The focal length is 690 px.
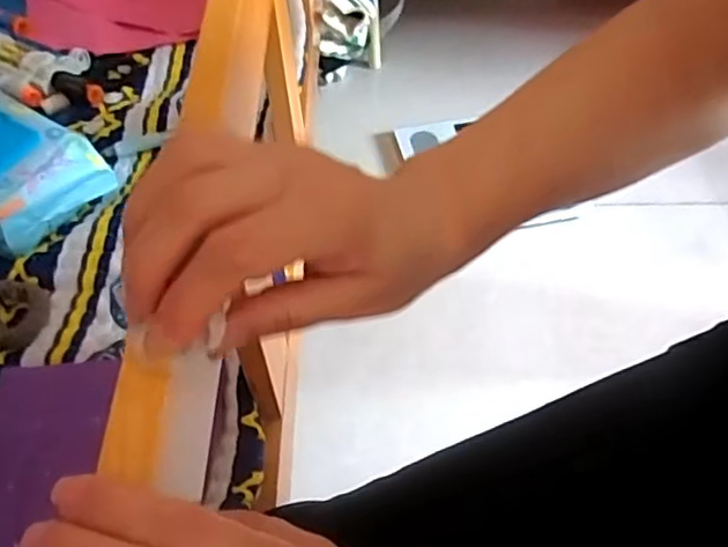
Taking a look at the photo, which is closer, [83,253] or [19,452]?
[19,452]

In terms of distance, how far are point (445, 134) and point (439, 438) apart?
534mm

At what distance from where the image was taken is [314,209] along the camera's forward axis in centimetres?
23.6

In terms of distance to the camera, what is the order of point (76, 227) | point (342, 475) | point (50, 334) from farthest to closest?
point (342, 475) → point (76, 227) → point (50, 334)

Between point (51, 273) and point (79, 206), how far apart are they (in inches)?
2.56

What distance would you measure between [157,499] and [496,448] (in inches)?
8.51

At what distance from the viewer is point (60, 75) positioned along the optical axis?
0.658 metres

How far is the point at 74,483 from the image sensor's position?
198 millimetres

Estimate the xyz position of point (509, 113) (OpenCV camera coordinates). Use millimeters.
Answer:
(68, -73, 330)

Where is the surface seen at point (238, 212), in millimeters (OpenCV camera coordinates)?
(-40, -19, 226)

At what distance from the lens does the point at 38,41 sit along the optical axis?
0.698 meters

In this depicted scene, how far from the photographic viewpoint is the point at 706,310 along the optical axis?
3.305 feet

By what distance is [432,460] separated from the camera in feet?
1.152

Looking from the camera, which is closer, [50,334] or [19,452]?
[19,452]

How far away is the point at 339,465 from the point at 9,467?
0.453m

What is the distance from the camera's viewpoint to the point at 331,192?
244mm

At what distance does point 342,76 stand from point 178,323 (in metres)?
1.089

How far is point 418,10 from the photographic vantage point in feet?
4.655

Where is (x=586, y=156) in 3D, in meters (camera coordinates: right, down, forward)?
(0.102, -0.052, 0.319)

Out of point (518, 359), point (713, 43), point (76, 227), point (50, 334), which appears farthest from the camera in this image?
point (518, 359)

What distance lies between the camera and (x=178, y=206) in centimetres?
22.2

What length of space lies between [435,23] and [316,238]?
127.0 centimetres

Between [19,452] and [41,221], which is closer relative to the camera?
[19,452]
